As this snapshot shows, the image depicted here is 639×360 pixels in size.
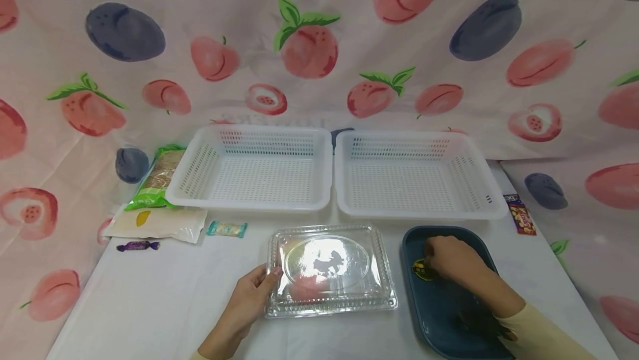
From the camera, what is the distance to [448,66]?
46.5 cm

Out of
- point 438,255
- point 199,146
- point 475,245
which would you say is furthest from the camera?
point 199,146

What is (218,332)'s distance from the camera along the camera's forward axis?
1.138ft

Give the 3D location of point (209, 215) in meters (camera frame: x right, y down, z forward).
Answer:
(-0.260, 0.091, 0.574)

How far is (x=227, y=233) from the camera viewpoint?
55.3 centimetres

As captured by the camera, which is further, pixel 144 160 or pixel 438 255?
pixel 144 160

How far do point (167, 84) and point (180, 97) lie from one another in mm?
41

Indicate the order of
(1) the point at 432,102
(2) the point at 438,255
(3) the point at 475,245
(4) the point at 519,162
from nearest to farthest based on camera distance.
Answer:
1. (2) the point at 438,255
2. (3) the point at 475,245
3. (1) the point at 432,102
4. (4) the point at 519,162

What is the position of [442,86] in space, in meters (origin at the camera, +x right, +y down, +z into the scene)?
(0.260, -0.220, 0.503)

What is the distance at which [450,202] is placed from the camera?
0.607 metres

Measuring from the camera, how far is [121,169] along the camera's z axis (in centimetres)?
58.0

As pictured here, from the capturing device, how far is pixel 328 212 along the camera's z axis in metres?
0.591

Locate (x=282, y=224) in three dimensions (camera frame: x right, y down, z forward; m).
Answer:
(-0.086, 0.117, 0.575)

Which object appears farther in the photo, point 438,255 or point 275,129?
point 275,129

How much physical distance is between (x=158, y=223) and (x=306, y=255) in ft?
1.183

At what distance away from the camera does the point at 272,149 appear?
0.688m

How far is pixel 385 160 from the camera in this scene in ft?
2.231

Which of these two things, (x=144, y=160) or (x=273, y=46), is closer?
(x=273, y=46)

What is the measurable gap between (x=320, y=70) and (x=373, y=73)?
4.03 inches

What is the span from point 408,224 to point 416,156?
23.5cm

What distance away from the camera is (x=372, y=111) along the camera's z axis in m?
0.562

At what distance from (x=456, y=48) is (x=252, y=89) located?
1.337 ft

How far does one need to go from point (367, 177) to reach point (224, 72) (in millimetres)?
431
